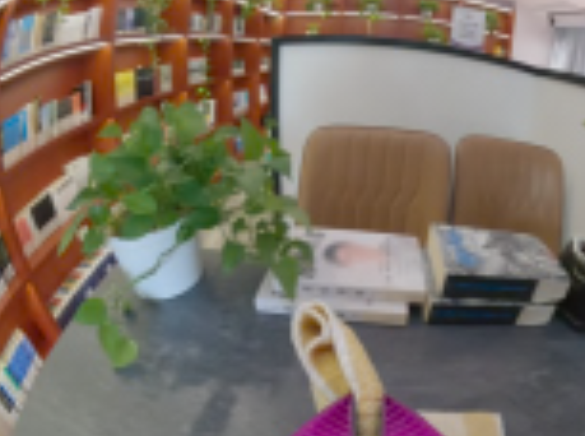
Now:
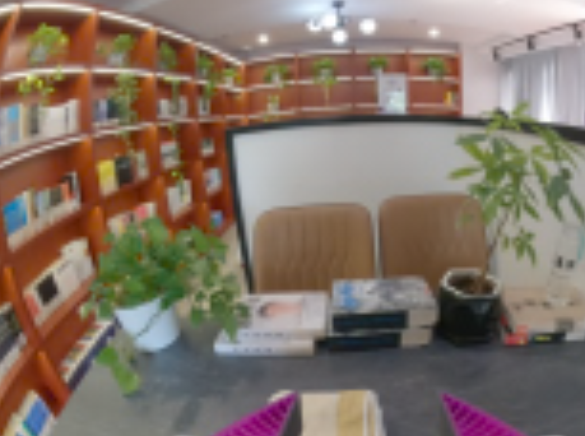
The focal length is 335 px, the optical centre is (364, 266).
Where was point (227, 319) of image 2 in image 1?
[281, 261]
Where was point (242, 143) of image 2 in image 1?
[290, 54]
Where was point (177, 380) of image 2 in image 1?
[197, 351]
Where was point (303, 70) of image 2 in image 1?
[349, 2]
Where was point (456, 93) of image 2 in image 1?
[506, 49]
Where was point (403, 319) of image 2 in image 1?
[530, 290]
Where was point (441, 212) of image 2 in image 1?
[523, 162]
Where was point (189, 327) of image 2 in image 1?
[216, 267]
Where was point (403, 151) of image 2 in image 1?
[473, 89]
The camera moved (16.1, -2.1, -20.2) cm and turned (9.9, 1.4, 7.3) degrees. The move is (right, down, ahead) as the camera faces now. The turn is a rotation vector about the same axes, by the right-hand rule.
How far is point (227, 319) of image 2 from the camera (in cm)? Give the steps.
In image 1: (281, 261)
Lens distortion: too large to triangulate
Depth ≈ 62.2 cm
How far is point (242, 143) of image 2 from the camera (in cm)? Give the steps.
In image 1: (290, 54)
Lens distortion: too large to triangulate
Depth ≈ 151.4 cm
